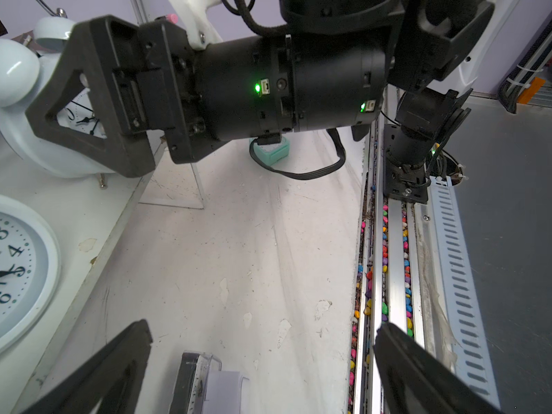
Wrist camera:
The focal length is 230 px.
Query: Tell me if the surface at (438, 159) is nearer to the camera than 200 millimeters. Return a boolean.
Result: False
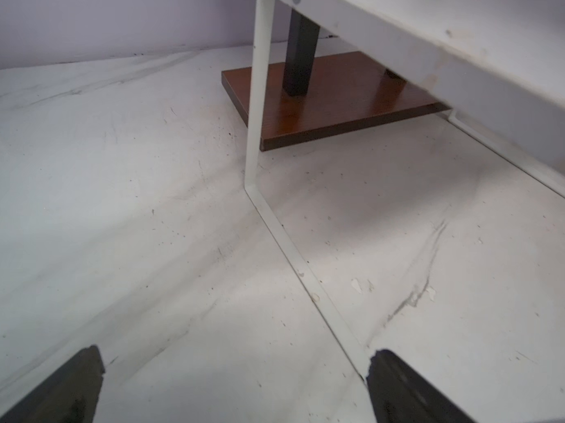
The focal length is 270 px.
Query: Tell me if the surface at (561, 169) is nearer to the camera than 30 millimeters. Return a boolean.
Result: False
